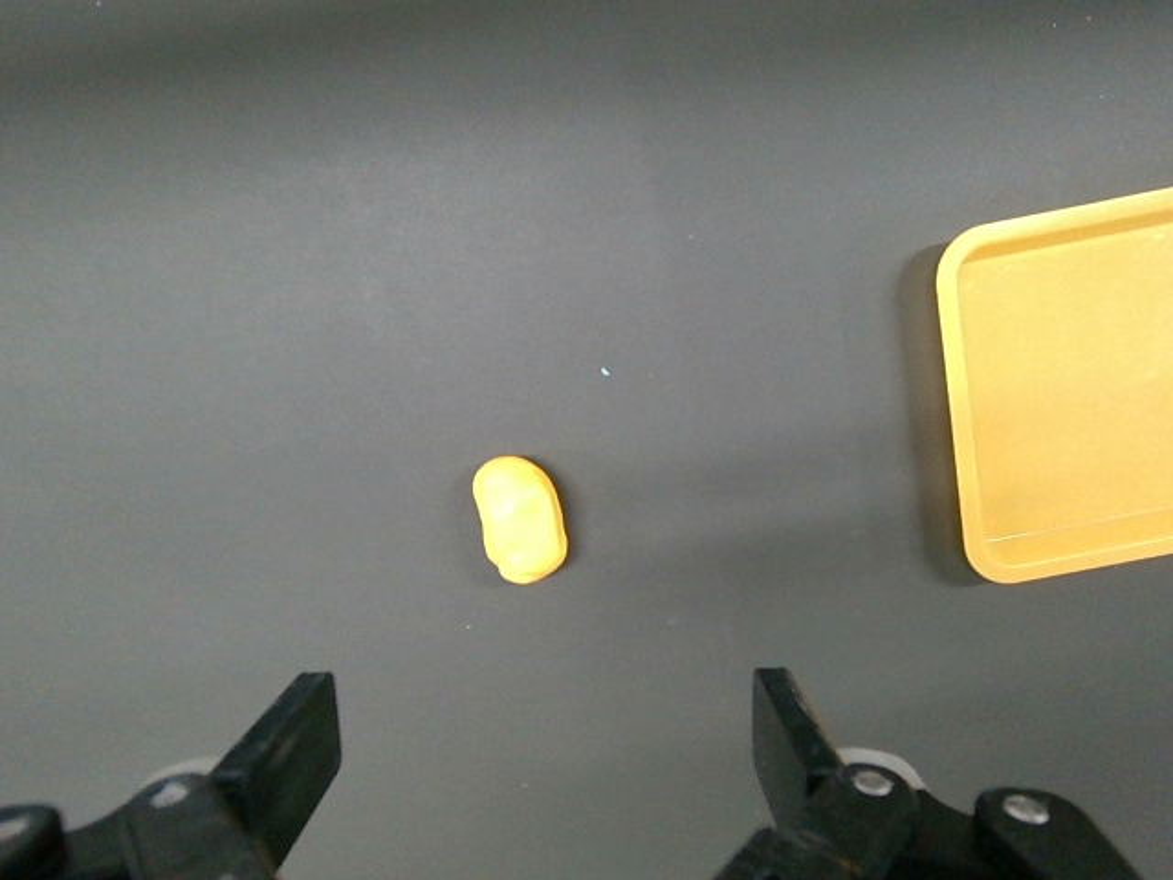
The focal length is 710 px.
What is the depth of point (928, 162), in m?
0.501
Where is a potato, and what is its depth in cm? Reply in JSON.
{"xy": [521, 519], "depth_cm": 49.4}
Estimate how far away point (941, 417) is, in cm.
52.6
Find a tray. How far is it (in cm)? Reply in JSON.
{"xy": [1073, 395], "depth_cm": 51.9}
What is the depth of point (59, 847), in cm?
9.9
